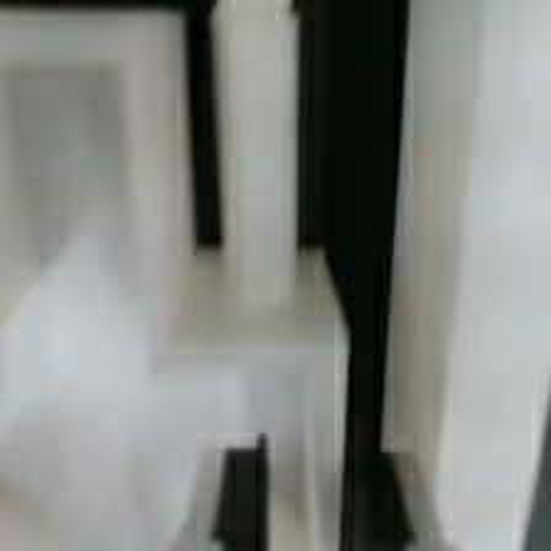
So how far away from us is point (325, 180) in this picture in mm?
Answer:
~89 mm
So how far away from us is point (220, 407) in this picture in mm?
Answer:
~99 mm
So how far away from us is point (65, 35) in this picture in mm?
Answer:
~80 mm
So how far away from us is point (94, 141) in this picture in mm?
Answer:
~84 mm
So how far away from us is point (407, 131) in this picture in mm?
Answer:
~86 mm
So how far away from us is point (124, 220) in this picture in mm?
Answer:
~88 mm
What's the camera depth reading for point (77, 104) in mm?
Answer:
~83 mm
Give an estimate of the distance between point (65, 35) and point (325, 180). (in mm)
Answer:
~58 mm
